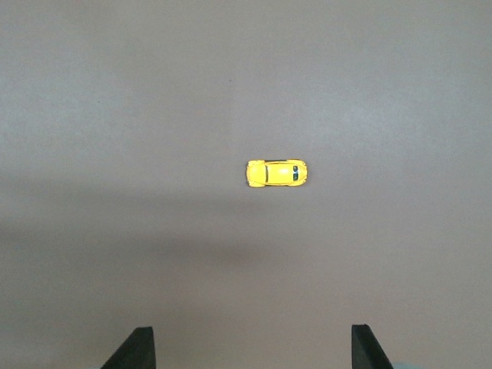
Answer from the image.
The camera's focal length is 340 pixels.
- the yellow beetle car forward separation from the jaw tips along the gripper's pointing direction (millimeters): 419
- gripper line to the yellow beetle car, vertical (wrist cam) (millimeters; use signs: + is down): -74
